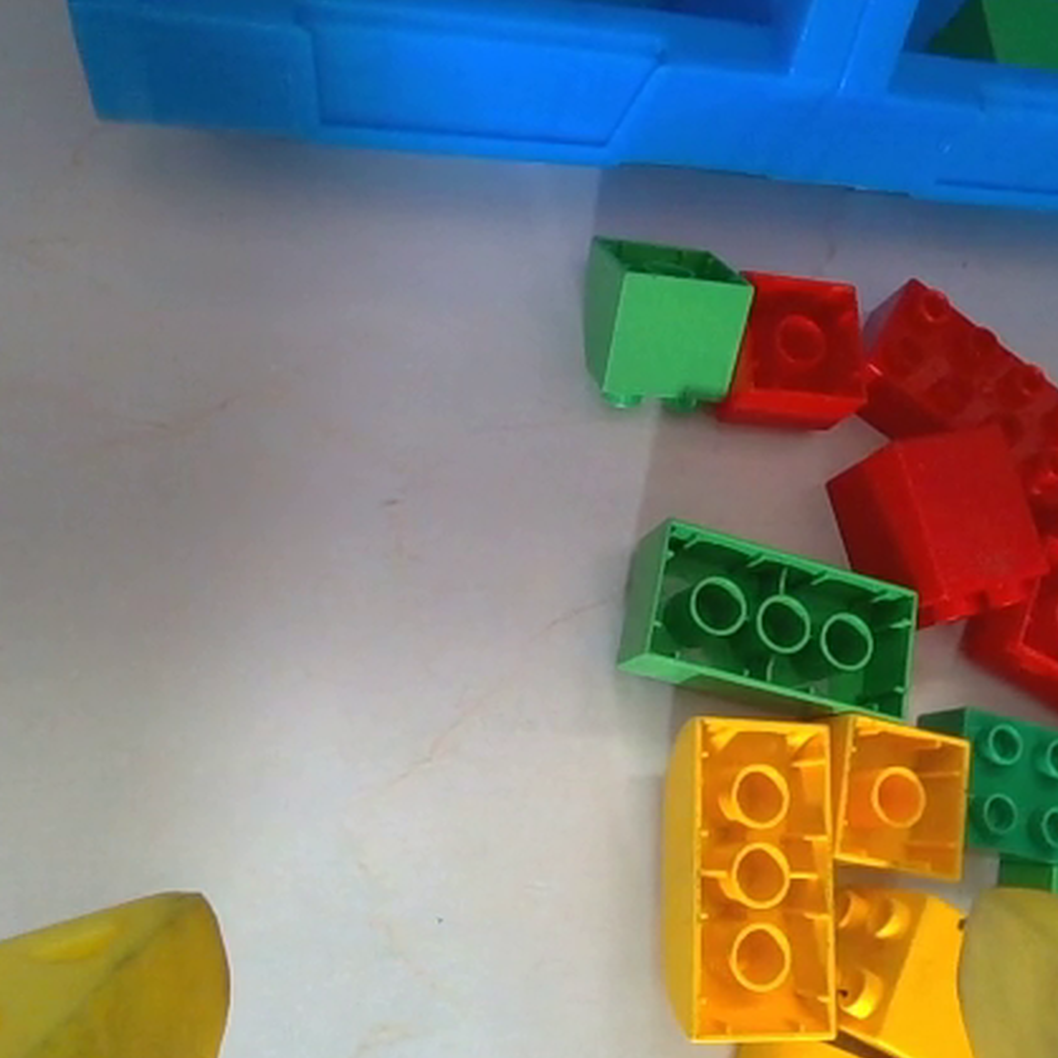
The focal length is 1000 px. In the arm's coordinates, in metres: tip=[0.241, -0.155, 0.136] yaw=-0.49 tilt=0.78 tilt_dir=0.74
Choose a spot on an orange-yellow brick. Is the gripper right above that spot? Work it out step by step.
Orange-yellow brick: at (745, 788)
Going straight down, the gripper lands at: (408, 896)
Gap right in the image ≈ 0.068 m
Gap up in the image ≈ 0.021 m
Image right, in the arm's axes = (cos(yaw), sin(yaw)) = (cos(-0.49), sin(-0.49)) = (0.882, -0.471)
Image up, in the arm's axes = (-sin(yaw), cos(yaw)) = (0.471, 0.882)
Move = gap right * image right + gap up * image up = 0.068 * (0.882, -0.471) + 0.021 * (0.471, 0.882) = (0.070, -0.014) m
Target = tip + move = (0.241, -0.155) + (0.070, -0.014) = (0.311, -0.169) m
Distance to move = sqrt(0.070^2 + (-0.014)^2) = 0.071 m
Lined up (within 0.02 m)? 0.071 >= 0.02, so no
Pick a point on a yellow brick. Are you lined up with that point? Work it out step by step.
Yellow brick: at (897, 935)
Going straight down, the gripper lands at: (408, 896)
Gap right in the image ≈ 0.096 m
Gap up in the image ≈ -0.009 m
Image right, in the arm's axes = (cos(yaw), sin(yaw)) = (cos(-0.49), sin(-0.49)) = (0.882, -0.471)
Image up, in the arm's axes = (-sin(yaw), cos(yaw)) = (0.471, 0.882)
Move = gap right * image right + gap up * image up = 0.096 * (0.882, -0.471) + (-0.009) * (0.471, 0.882) = (0.080, -0.053) m
Target = tip + move = (0.241, -0.155) + (0.080, -0.053) = (0.321, -0.208) m
Distance to move = sqrt(0.080^2 + (-0.053)^2) = 0.096 m
Lined up (within 0.02 m)? 0.096 >= 0.02, so no
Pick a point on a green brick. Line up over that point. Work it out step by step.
Green brick: at (735, 618)
Going straight down, the gripper lands at: (408, 896)
Gap right in the image ≈ 0.066 m
Gap up in the image ≈ 0.058 m
Image right, in the arm's axes = (cos(yaw), sin(yaw)) = (cos(-0.49), sin(-0.49)) = (0.882, -0.471)
Image up, in the arm's axes = (-sin(yaw), cos(yaw)) = (0.471, 0.882)
Move = gap right * image right + gap up * image up = 0.066 * (0.882, -0.471) + 0.058 * (0.471, 0.882) = (0.086, 0.020) m
Target = tip + move = (0.241, -0.155) + (0.086, 0.020) = (0.327, -0.135) m
Distance to move = sqrt(0.086^2 + 0.020^2) = 0.088 m
Lined up to begin with (within 0.02 m)? 0.088 >= 0.02, so no
